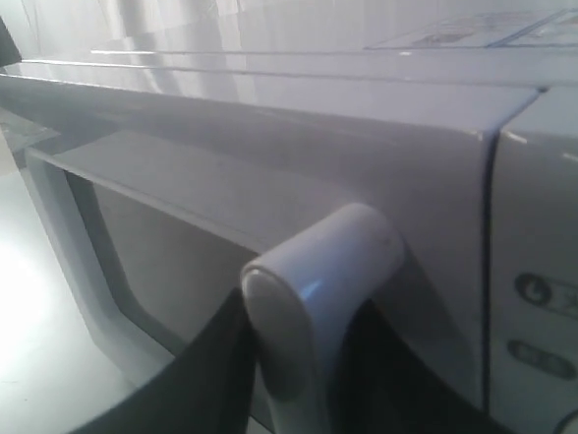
Relative to the camera, the surface at 364,327 sits at a depth of 3.8 inches.
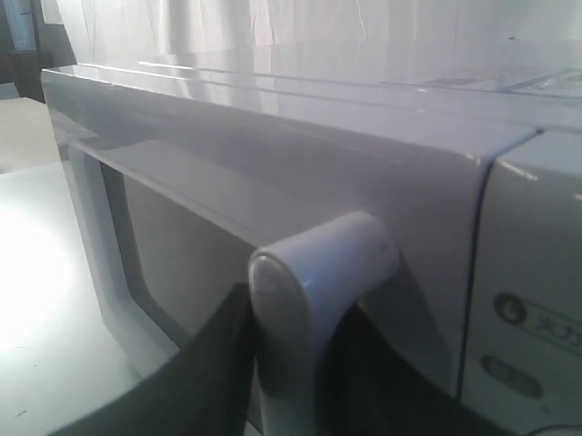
Relative to the camera, the handle at pixel 313,290 sits at a depth of 3.4 inches.
